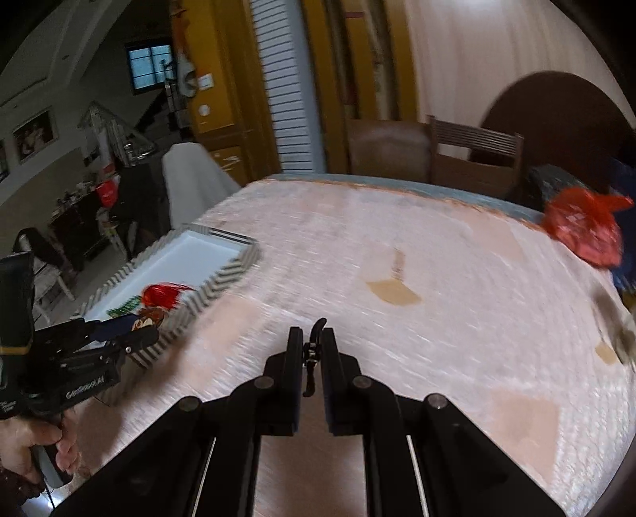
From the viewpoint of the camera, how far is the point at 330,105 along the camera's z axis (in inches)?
34.94

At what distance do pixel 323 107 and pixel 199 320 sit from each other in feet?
3.37

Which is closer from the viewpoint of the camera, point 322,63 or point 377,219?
point 377,219

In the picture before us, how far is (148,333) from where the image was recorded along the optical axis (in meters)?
0.20

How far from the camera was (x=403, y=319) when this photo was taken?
0.850 feet

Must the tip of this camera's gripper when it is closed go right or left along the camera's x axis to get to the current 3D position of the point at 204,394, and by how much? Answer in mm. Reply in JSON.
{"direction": "left", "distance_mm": 108}

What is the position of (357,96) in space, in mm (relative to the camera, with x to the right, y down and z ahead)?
(217, -761, 838)

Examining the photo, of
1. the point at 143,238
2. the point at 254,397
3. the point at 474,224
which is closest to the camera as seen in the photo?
the point at 254,397

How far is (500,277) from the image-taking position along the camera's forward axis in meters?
0.27

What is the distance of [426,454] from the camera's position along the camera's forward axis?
1.87 inches

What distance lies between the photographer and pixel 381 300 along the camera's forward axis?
0.29 metres

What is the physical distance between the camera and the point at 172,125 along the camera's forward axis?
2808 mm

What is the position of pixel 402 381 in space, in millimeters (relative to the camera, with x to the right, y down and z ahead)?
(91, 104, 203)

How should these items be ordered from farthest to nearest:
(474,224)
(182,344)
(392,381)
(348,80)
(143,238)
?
(143,238), (348,80), (474,224), (182,344), (392,381)

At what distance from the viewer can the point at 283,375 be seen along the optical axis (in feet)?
0.26

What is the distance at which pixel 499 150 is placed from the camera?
59.4 centimetres

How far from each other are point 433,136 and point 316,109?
0.62 metres

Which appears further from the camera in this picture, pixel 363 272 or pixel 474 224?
pixel 474 224

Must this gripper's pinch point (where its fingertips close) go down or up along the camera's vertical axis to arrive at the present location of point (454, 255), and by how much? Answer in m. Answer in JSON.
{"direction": "up", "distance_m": 0.062}

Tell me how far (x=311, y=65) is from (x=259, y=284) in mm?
1155

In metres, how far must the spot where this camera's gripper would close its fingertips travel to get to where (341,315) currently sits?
0.15

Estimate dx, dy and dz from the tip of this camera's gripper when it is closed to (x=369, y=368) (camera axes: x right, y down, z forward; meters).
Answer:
(0.061, 0.058, 0.091)

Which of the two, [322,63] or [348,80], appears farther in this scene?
[348,80]

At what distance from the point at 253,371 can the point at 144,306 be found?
0.750 feet

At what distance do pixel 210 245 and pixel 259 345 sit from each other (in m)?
0.26

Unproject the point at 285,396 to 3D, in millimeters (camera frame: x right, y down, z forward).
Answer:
(-7, 39, 70)

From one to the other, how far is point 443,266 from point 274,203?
389mm
